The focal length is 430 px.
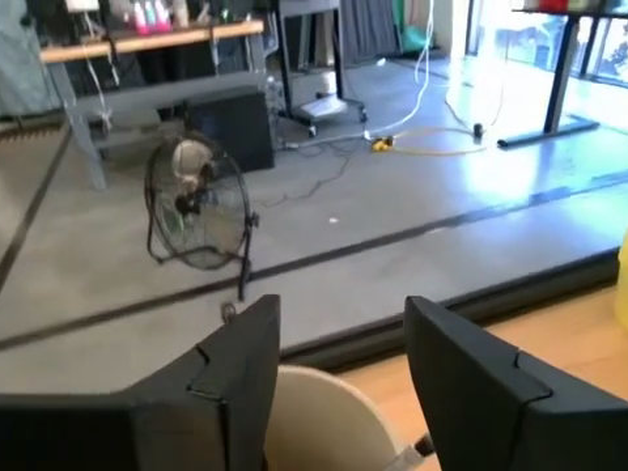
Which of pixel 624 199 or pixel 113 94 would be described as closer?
pixel 624 199

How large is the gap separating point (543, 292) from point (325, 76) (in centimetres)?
358.0

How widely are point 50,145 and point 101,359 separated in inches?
108.63

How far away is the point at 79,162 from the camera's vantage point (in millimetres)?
3034

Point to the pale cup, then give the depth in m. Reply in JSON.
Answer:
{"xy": [318, 401], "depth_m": 0.150}

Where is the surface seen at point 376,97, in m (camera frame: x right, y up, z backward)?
(0.547, 1.222, -3.773)

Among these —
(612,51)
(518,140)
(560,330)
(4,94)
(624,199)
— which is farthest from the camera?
(4,94)

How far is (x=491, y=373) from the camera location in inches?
2.62

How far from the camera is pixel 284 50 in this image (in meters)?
2.932

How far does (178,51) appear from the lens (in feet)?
8.145

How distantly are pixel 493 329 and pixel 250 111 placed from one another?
237.7 centimetres

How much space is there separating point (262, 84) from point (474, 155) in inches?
53.96

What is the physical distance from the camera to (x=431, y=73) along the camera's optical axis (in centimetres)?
431.3

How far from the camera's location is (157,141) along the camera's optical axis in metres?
2.989

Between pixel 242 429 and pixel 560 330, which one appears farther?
pixel 560 330

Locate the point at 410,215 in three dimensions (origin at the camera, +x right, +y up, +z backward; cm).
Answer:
(47.0, 9.9, -209.5)

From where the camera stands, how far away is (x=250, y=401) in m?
0.072

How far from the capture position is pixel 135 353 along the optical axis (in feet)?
4.702
